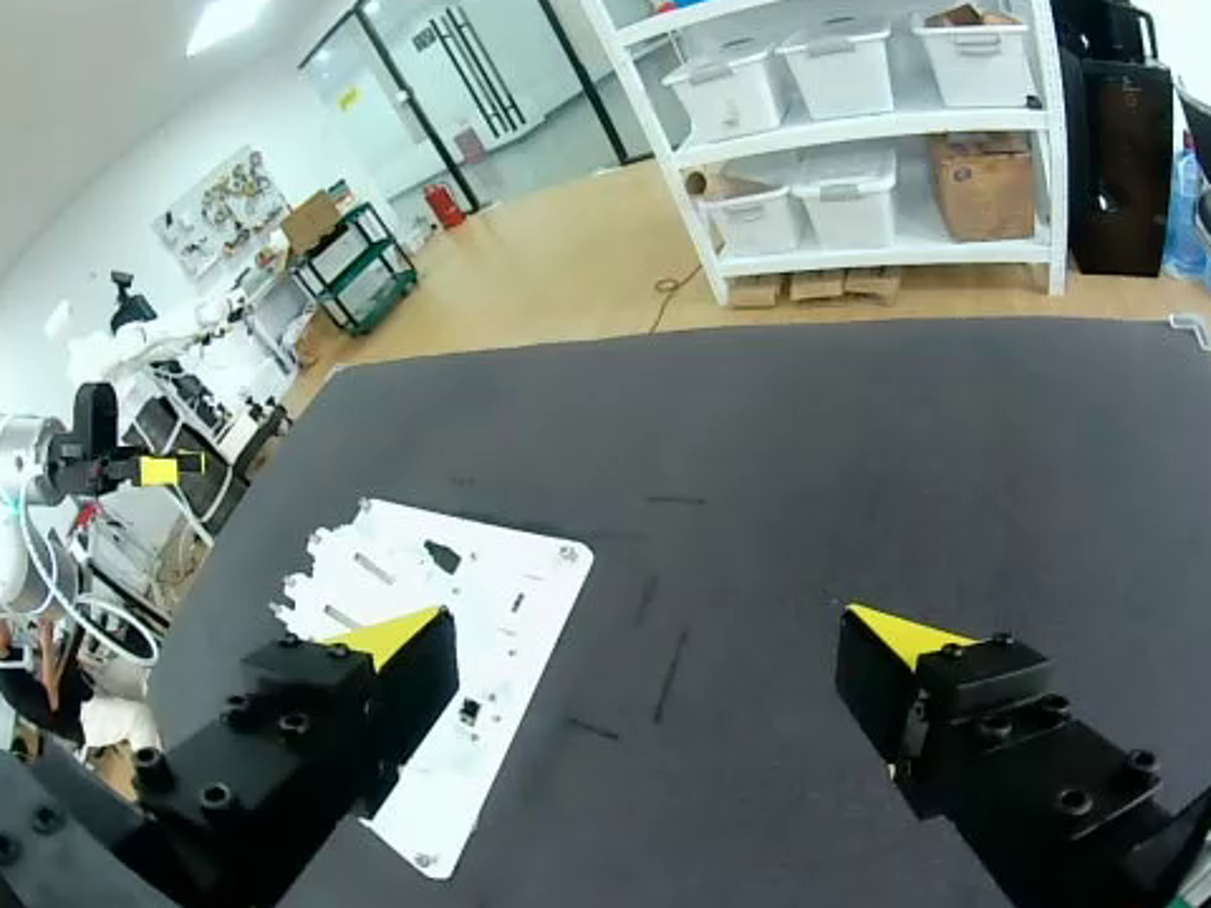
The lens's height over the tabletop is 27.9cm.
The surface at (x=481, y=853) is 0.0cm above the tabletop.
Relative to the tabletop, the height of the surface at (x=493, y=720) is 1.5cm.
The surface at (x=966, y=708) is 19.6cm above the tabletop.
